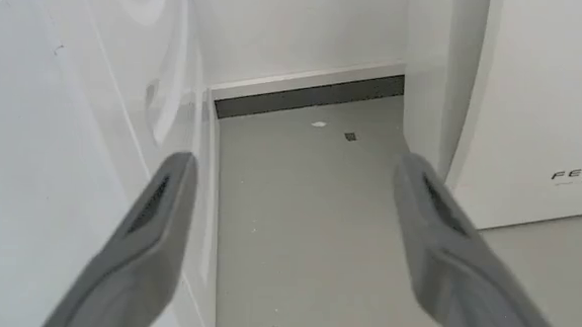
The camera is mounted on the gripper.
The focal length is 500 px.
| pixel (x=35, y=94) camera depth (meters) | 0.262 |
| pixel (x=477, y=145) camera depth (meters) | 0.542 |
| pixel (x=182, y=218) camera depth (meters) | 0.098 |
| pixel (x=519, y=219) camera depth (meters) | 0.650 |
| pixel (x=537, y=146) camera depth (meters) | 0.552 |
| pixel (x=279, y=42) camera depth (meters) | 0.851 |
